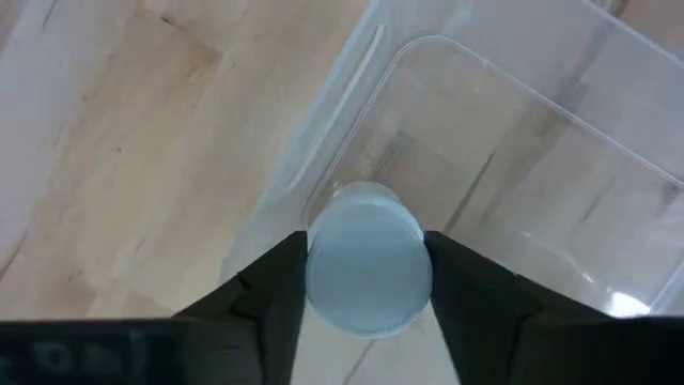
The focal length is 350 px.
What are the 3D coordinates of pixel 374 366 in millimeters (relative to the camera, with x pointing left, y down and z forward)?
(-18, 90, 179)

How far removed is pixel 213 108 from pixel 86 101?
61 mm

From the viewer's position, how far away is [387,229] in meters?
0.094

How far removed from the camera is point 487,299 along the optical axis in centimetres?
7.4

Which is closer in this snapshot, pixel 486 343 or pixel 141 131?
pixel 486 343

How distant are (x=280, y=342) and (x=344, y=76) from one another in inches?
4.89

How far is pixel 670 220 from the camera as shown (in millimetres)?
168

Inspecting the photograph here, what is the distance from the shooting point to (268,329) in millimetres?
63

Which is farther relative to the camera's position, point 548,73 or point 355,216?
point 548,73

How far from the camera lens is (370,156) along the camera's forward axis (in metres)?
0.166

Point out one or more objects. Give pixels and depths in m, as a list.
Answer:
- pill bottle (368, 266): 0.095 m

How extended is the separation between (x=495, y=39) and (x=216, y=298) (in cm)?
16.1

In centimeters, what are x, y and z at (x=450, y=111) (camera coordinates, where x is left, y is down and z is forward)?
(-5.2, -3.8, 16.3)

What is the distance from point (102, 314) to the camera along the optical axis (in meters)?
0.177

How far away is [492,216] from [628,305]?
85 mm

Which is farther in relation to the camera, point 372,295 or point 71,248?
point 71,248

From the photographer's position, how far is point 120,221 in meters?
0.171

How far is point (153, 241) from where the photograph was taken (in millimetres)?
172
